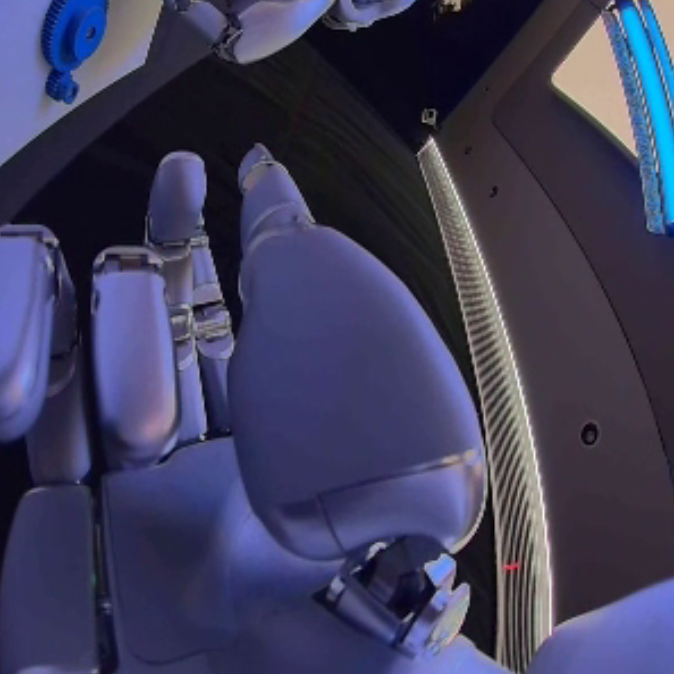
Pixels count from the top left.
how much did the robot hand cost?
Can't tell from the photo.
Tell me if pixel [51, 57] is beyond 50 mm from the camera. True or false?
True
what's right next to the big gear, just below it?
A smaller blue gear.
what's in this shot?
A close-up of a grey-purple robot hand over a dark surface, with blue gears on a pale surface at top left and a ribbed, light-edged strip and a bright blue curved part on the right.
